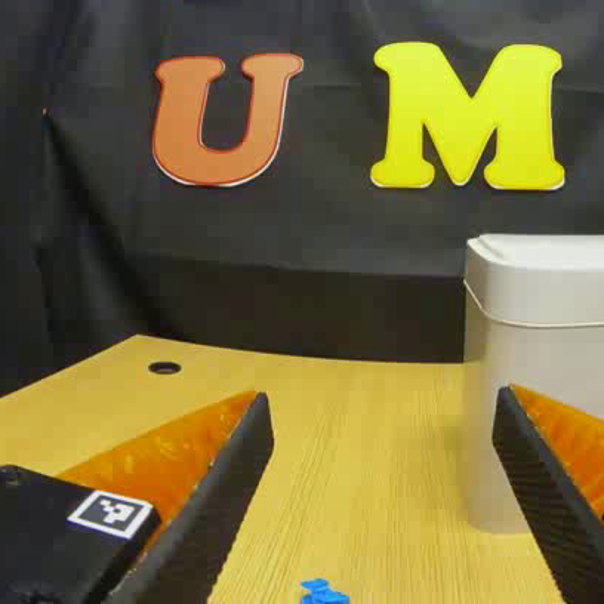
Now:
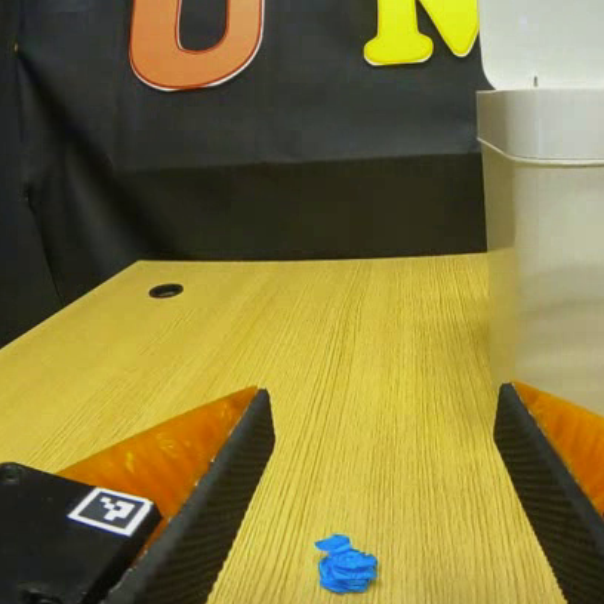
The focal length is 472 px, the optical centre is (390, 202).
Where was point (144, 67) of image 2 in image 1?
[165, 157]
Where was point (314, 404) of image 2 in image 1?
[300, 480]
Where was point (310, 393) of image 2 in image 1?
[296, 470]
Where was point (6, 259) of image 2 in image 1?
[8, 313]
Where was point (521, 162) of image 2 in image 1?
[498, 321]
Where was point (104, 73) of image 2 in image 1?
[126, 153]
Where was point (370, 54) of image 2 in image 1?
[376, 175]
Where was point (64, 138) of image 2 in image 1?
[79, 209]
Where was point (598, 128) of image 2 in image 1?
[563, 298]
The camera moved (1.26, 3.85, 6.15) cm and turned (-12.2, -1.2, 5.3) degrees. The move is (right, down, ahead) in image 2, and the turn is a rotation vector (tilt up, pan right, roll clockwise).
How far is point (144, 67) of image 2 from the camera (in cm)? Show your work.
Match in image 1: (165, 157)
Lens distortion: too large to triangulate
Depth by eye ≈ 70.1 cm
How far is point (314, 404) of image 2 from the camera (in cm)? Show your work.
Match in image 1: (300, 480)
Lens distortion: too large to triangulate
Depth by eye ≈ 36.0 cm
